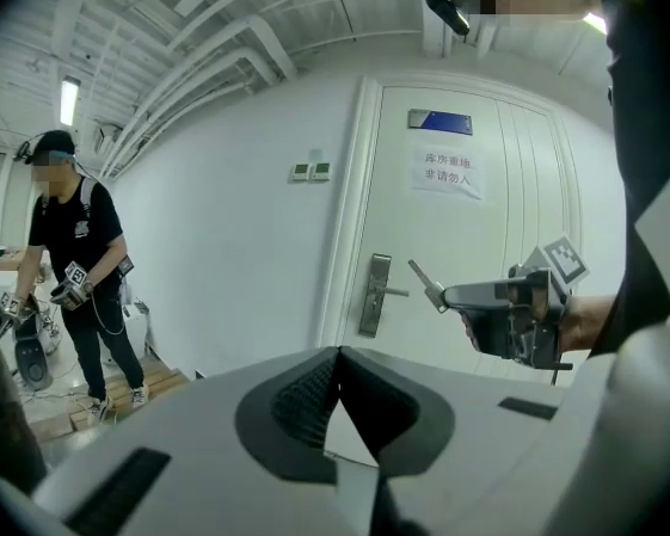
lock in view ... Yes.
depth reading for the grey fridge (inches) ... Not visible.
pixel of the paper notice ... (x=448, y=172)
